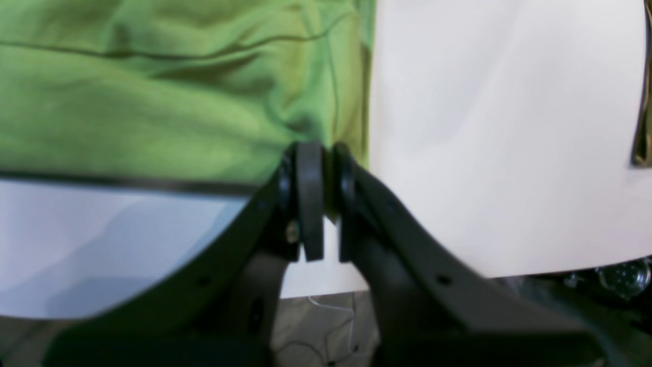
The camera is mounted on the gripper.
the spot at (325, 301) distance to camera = 1132 millimetres
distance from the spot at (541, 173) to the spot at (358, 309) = 1137 millimetres
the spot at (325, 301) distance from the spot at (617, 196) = 1040 millimetres
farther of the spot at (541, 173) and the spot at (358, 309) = The spot at (358, 309)
